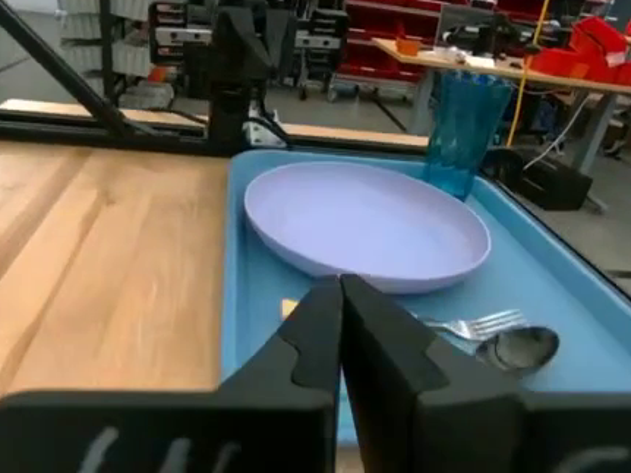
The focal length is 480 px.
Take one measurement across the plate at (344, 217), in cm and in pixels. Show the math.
True span ≈ 23.1 cm
Opposite edges: (245, 200), (488, 252)
Apparent span = √((488 - 245)² + (252 - 200)²) = 249 px
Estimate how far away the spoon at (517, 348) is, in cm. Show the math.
True span ≈ 3.2 cm
Opposite edges: (511, 330), (526, 375)
Apparent span = √((526 - 511)² + (375 - 330)²) = 47 px
Distance from the camera = focal length × true span / apparent span = 480 × 3.2 / 47 = 32.7 cm
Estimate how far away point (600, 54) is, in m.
2.273
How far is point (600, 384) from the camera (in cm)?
34.3
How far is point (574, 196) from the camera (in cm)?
258.9
